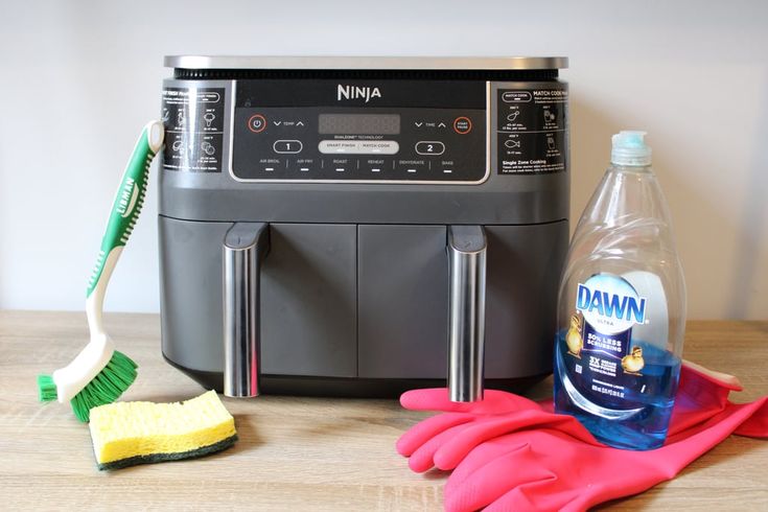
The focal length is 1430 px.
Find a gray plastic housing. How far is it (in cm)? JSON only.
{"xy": [363, 271], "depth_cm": 132.9}
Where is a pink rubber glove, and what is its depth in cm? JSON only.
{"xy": [528, 415], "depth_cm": 125.8}
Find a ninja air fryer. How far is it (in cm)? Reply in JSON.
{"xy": [363, 222], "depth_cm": 131.9}
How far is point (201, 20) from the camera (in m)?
1.581
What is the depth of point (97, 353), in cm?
134.9
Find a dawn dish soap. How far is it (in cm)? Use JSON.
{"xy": [621, 307], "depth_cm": 126.0}
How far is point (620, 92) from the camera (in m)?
1.581
